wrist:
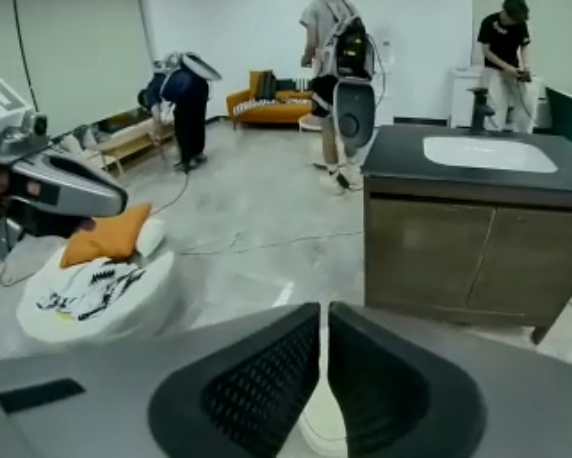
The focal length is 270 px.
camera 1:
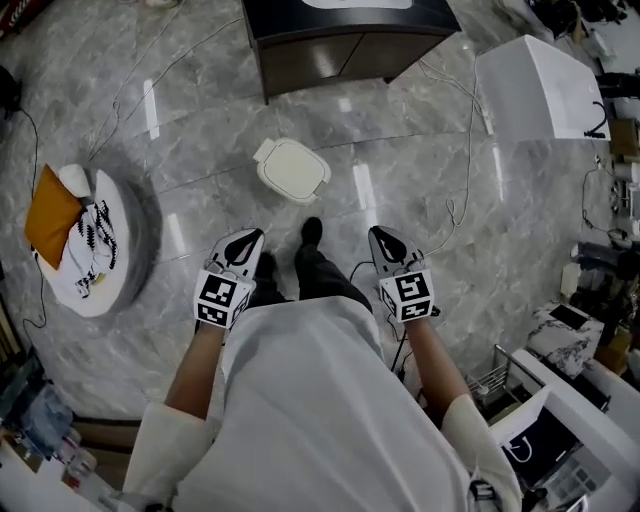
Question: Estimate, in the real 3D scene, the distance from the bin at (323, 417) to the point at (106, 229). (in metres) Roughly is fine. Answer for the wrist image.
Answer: 1.4 m

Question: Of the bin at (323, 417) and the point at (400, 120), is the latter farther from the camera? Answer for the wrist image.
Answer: Yep

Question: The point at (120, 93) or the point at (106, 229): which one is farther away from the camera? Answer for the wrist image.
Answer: The point at (120, 93)

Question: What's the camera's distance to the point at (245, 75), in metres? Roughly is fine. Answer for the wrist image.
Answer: 4.0 m

